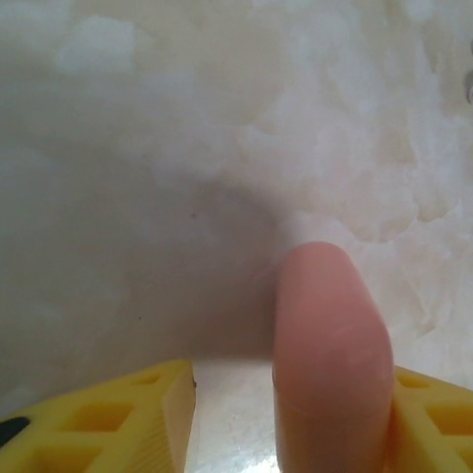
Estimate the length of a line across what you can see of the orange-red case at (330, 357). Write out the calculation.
True size ~ 2.1 cm
Endpoints: (273, 357), (392, 357)
Size in pixels = 392 - 273 = 119 px
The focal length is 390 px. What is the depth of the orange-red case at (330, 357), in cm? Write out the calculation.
Distance from the camera = focal length * true size / size in pixels = 390 * 2.1 / 119 = 6.9 cm
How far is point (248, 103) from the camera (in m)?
0.116
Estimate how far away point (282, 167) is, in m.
0.121
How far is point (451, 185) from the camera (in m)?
0.167
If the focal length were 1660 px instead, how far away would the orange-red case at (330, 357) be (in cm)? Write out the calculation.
Distance from the camera = focal length * true size / size in pixels = 1660 * 2.1 / 119 = 29.3 cm
